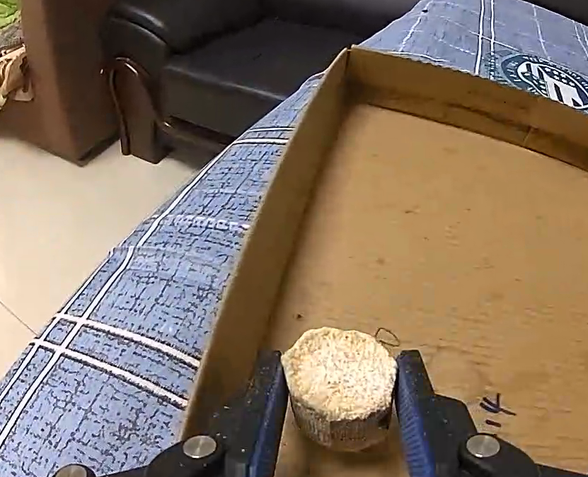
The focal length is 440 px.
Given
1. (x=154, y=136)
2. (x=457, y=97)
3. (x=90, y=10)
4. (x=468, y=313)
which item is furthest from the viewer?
(x=154, y=136)

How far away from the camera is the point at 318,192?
208 mm

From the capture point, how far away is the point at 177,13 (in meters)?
1.126

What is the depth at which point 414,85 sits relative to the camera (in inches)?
9.89

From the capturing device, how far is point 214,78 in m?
1.075

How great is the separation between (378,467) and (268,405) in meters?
0.058

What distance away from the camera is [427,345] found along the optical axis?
15.6 cm

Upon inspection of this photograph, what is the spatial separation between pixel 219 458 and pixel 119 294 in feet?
0.365

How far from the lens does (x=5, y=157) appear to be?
1.490 metres

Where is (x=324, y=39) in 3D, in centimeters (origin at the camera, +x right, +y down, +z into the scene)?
(8.3, -61.6, 124.9)

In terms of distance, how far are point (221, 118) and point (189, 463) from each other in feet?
3.732

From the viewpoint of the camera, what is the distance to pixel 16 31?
1.350 m

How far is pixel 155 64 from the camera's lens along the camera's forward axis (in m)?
1.155

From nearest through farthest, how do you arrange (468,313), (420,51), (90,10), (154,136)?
1. (468,313)
2. (420,51)
3. (90,10)
4. (154,136)

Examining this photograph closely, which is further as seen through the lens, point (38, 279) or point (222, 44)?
point (222, 44)

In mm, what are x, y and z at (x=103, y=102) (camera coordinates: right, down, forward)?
(-665, -468, 1351)

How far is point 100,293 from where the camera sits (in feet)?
0.561

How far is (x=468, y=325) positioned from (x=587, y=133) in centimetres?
17.1

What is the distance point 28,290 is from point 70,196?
38.2 cm

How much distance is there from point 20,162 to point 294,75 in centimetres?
116.5

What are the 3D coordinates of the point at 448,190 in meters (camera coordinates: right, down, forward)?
(0.081, -0.026, 0.217)

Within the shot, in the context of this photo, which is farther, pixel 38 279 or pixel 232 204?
pixel 38 279

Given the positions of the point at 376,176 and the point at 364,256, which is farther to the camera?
the point at 376,176
